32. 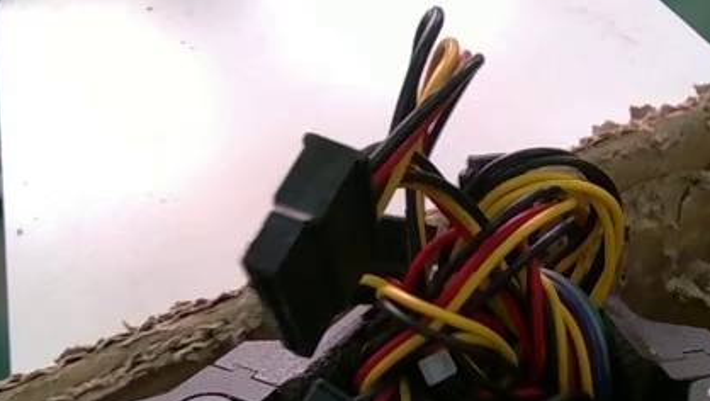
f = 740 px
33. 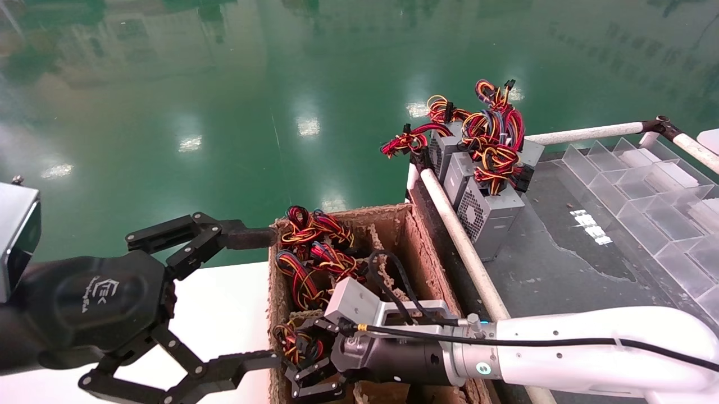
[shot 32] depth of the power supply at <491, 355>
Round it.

5 in

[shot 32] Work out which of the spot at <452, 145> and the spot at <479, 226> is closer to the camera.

the spot at <479, 226>

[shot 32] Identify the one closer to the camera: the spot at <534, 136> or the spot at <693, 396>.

the spot at <693, 396>

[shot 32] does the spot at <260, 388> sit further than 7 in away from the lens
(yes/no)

no

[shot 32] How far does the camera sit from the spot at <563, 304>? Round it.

5 in

